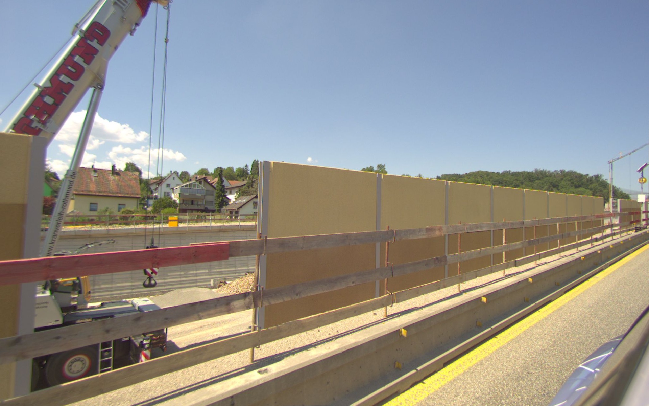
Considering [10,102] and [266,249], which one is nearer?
[266,249]

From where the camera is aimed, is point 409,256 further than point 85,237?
No

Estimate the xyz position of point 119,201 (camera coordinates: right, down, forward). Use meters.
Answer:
(-32.73, 0.43, 54.69)

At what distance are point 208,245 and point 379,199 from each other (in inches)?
851

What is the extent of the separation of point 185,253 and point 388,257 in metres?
21.3

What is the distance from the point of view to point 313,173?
35.3 feet

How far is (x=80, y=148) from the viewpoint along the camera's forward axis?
1122 centimetres

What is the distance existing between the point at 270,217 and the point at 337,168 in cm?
305

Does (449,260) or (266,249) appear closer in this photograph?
(266,249)

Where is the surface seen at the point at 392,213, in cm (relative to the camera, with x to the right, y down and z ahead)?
(285, 54, 1325)

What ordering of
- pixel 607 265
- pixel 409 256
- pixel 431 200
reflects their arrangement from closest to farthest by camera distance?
pixel 607 265
pixel 409 256
pixel 431 200

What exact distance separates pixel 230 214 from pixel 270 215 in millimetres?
22859

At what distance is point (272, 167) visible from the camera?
980cm

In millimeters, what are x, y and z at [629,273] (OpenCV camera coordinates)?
(6635, 1532, 7204)

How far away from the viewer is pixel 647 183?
18.1m

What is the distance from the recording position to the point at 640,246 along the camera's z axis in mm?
11281

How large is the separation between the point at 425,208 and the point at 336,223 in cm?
533

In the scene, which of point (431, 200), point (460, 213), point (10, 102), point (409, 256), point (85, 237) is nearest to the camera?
point (10, 102)

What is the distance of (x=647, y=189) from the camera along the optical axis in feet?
59.4

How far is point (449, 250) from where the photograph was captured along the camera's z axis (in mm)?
16012

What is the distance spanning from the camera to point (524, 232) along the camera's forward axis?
869 inches

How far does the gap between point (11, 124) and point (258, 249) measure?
27.3ft

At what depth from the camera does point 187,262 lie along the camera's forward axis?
28714 mm
